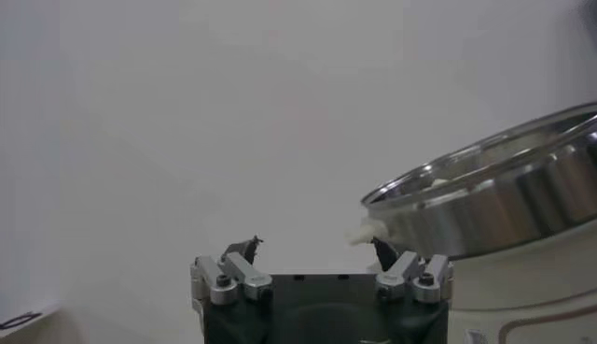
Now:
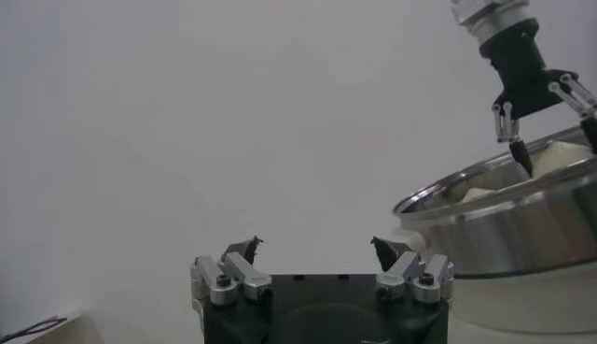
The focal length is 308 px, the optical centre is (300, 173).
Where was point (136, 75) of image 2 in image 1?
[112, 68]
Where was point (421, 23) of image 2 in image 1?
[397, 20]
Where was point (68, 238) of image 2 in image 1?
[43, 233]
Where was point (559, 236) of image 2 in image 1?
[505, 220]
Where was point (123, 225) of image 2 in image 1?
[101, 219]
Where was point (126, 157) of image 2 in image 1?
[103, 151]
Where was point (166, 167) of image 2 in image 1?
[144, 161]
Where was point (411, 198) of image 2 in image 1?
[380, 190]
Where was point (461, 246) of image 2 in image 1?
[421, 232]
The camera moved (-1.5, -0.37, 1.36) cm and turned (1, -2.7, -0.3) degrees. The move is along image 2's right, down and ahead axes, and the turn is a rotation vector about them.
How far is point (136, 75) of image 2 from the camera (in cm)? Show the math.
Match in image 1: (112, 68)
Lens distortion: small
Corrected for the turn = (112, 68) rotated by (-1, 2.7, 0.3) degrees = (133, 76)
Shift in x = 133 - 136 = -3 px, too small to triangulate
Depth ~ 67.5 cm
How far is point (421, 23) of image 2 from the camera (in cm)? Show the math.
Match in image 1: (397, 20)
Lens distortion: small
Corrected for the turn = (397, 20) rotated by (-1, 2.7, 0.3) degrees = (413, 25)
Shift in x = 413 - 421 = -8 px, too small to triangulate
Depth ~ 76.5 cm
